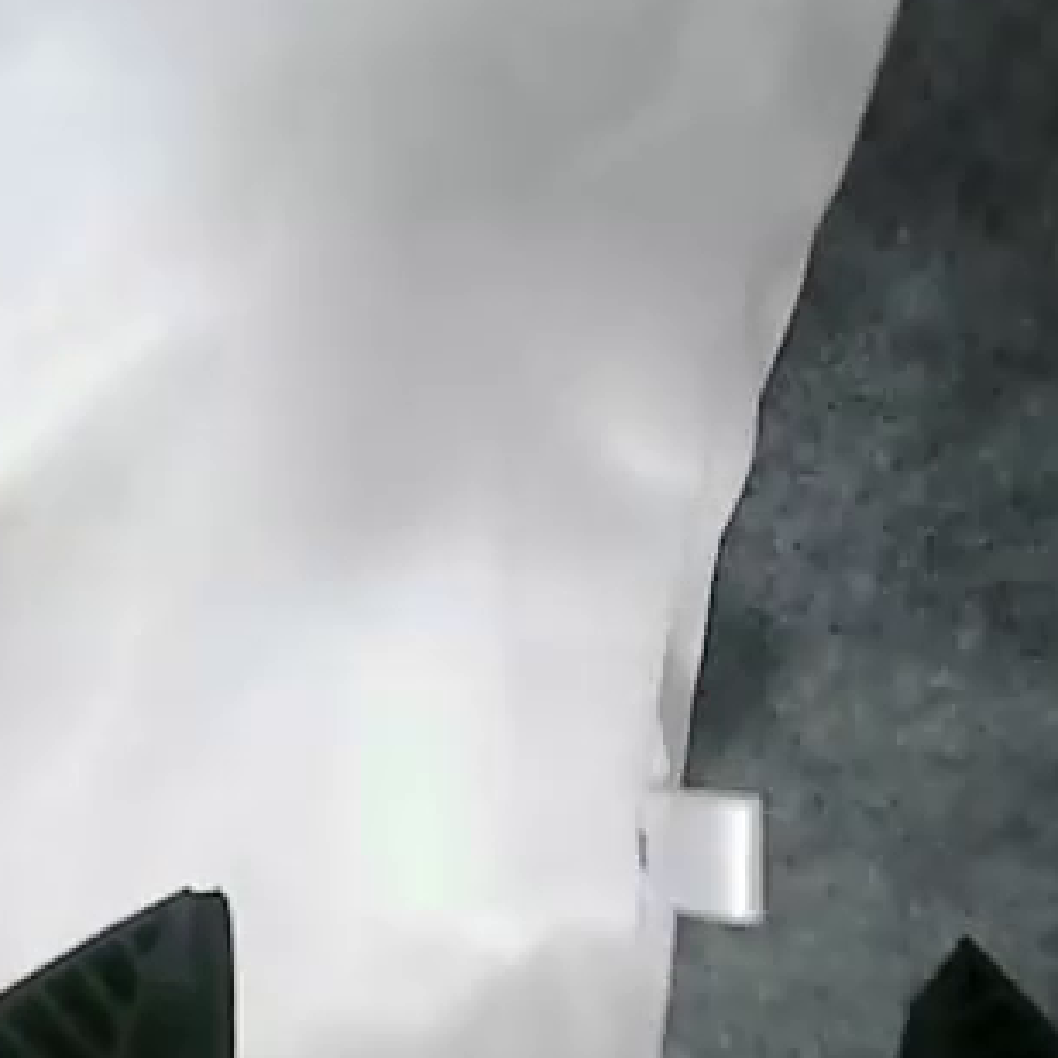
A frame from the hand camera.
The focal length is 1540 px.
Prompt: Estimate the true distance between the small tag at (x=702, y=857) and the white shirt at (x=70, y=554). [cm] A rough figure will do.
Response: approx 8 centimeters

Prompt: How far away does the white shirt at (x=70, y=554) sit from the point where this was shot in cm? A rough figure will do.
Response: Estimated at 18 centimeters.

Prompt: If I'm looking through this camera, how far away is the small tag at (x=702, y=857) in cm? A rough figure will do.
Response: The depth is 19 centimeters.

